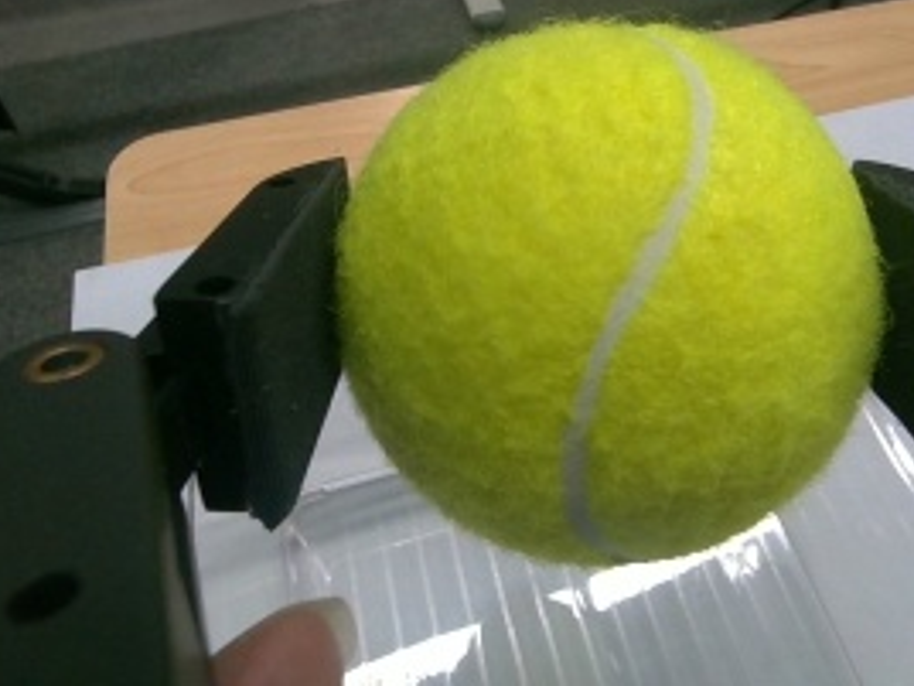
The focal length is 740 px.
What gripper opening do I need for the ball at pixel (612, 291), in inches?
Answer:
2.7
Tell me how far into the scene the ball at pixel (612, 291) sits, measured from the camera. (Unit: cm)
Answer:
7.7
